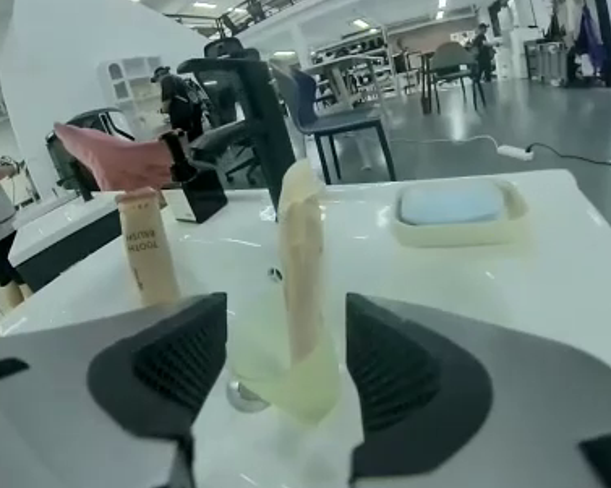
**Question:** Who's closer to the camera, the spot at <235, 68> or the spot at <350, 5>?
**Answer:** The spot at <235, 68>.

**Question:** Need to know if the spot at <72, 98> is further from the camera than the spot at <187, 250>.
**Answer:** Yes.

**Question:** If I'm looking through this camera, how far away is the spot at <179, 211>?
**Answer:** Around 0.35 meters.

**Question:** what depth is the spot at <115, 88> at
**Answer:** Around 2.24 meters.

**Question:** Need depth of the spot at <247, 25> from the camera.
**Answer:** Around 4.70 meters.

